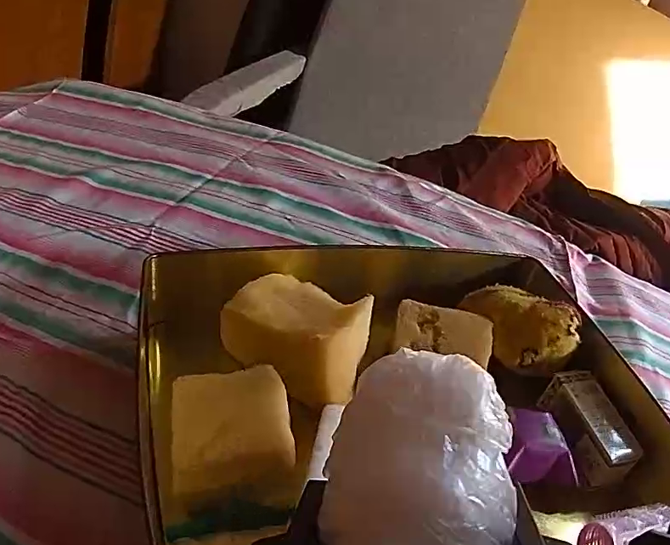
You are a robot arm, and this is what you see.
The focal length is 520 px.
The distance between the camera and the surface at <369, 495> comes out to 8.6 cm.
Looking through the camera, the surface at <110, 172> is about 46.7 cm away.
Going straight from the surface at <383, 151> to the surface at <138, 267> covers 79.2 cm.
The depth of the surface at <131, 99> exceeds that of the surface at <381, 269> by 28.2 cm.
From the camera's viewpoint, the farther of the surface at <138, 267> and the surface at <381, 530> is the surface at <138, 267>.
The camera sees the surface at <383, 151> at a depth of 107.3 cm.
